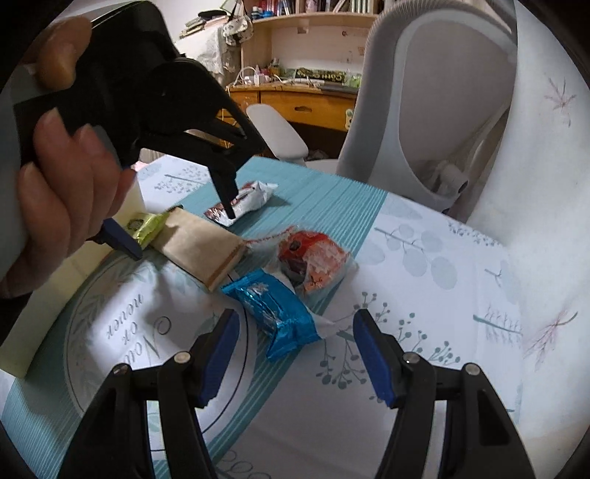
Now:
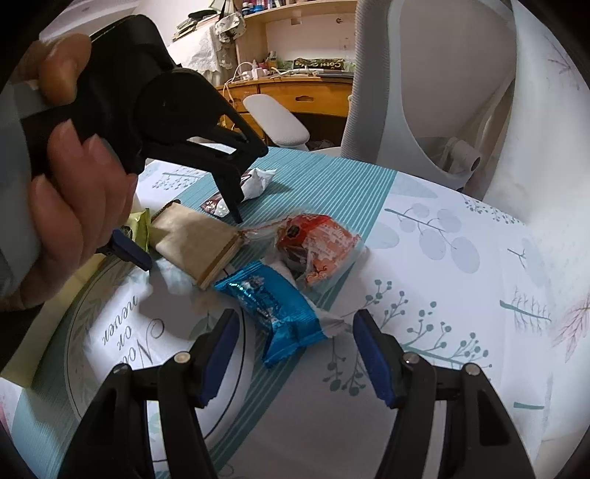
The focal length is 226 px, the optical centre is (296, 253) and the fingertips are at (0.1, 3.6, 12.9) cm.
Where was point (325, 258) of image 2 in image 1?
[321, 271]
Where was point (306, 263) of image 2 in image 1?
[304, 274]
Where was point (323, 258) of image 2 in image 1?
[319, 270]
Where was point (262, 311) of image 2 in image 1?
[267, 313]
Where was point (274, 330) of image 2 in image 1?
[277, 330]
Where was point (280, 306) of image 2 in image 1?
[283, 309]
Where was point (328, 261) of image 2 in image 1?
[323, 273]
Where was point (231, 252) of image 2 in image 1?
[236, 259]
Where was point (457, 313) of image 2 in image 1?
[434, 323]
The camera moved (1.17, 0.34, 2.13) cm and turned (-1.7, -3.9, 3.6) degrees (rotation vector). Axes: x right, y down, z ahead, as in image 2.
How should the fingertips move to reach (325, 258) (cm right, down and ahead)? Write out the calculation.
Match in image 1: (321, 271)
Lens distortion: small
With the camera's turn undone = (321, 271) rotated by (1.7, 3.9, -3.6) degrees = (338, 262)
Disparity in x = 338 - 325 = 13 px
Pixels from centre = 338 - 296 = 42 px
Depth = (focal length · move right - pixels from centre · move ahead) / disparity = (226 · 1.17 - 42 · 2.13) / 13 = (264.42 - 89.46) / 13 = 174.96 / 13 = 13.5 cm
Right of the camera = (x - centre x) · depth / focal length = (325 - 296) · 13.5 / 226 = 1.7 cm
Down from the camera = (y - centre y) · depth / focal length = (258 - 253) · 13.5 / 226 = 0.3 cm
Offset = (right, down, depth) - fingertips = (1.7, 0.3, 13.5) - (0.1, 3.6, 12.9) = (1.6, -3.3, 0.6) cm
Is that point where the fingertips would close? no
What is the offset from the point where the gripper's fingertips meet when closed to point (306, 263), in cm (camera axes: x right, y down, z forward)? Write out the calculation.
Match in image 1: (304, 274)
Lens distortion: small
With the camera's turn undone = (304, 274) rotated by (1.7, 3.9, -3.6) degrees = (321, 266)
Disparity in x = 321 - 306 = 15 px
Pixels from centre = 321 - 296 = 25 px
Depth = (focal length · move right - pixels from centre · move ahead) / disparity = (226 · 1.17 - 25 · 2.13) / 15 = (264.42 - 53.25) / 15 = 211.17 / 15 = 14.1 cm
Right of the camera = (x - centre x) · depth / focal length = (306 - 296) · 14.1 / 226 = 0.6 cm
Down from the camera = (y - centre y) · depth / focal length = (263 - 253) · 14.1 / 226 = 0.6 cm
Offset = (right, down, depth) - fingertips = (0.6, 0.6, 14.1) - (0.1, 3.6, 12.9) = (0.5, -3.0, 1.2) cm
Is that point where the fingertips would close? no
